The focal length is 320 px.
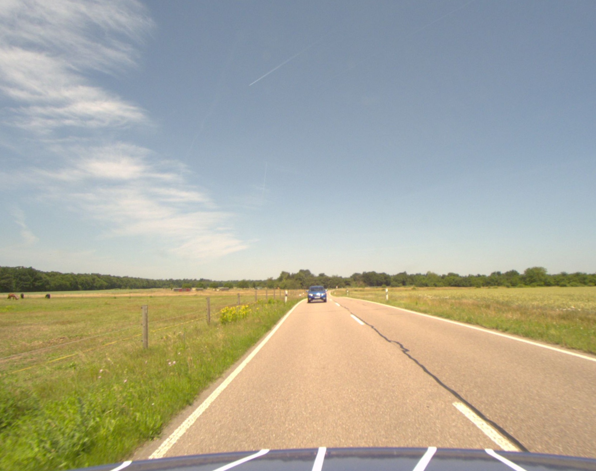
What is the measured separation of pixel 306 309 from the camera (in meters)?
21.7

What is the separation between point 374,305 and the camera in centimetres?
2293

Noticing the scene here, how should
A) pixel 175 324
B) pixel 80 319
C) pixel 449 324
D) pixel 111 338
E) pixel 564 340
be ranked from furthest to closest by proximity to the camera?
pixel 80 319, pixel 175 324, pixel 111 338, pixel 449 324, pixel 564 340

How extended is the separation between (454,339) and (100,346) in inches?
481

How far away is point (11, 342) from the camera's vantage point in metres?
14.1

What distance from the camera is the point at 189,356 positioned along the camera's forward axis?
7477mm

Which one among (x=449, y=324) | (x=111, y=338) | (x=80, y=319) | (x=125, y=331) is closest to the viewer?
(x=449, y=324)

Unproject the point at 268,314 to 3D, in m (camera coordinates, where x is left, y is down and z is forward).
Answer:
(1.47, 4.23, 17.19)

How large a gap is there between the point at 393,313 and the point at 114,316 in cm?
1987

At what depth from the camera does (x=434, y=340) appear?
27.1 ft

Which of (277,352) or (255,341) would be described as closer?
(277,352)

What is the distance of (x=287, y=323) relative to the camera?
13959mm

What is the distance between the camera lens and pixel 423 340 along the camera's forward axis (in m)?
8.35

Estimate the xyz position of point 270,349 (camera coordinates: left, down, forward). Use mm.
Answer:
(698, 3023, 8374)

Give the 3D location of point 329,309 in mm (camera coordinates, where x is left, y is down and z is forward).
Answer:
(-2126, 4832, 20505)

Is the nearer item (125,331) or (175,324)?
(125,331)

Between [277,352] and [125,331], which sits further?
[125,331]

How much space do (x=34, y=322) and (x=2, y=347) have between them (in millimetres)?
9527

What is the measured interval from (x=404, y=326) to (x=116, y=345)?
1057 cm

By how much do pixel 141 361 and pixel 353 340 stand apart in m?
5.41

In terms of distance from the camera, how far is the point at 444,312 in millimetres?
13366

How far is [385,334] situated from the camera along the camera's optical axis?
31.4 feet

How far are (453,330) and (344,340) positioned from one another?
12.2 feet
